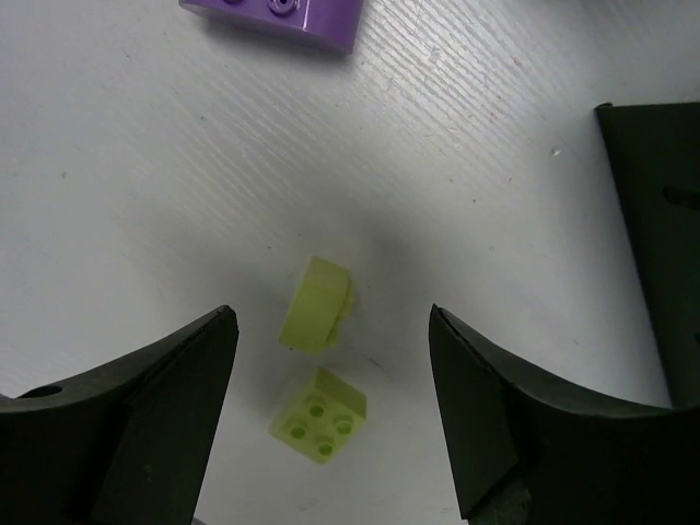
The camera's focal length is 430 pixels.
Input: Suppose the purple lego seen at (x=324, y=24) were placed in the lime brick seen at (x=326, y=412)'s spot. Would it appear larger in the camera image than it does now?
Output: No
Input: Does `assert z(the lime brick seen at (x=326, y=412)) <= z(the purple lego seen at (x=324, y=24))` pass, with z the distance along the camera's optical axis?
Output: No
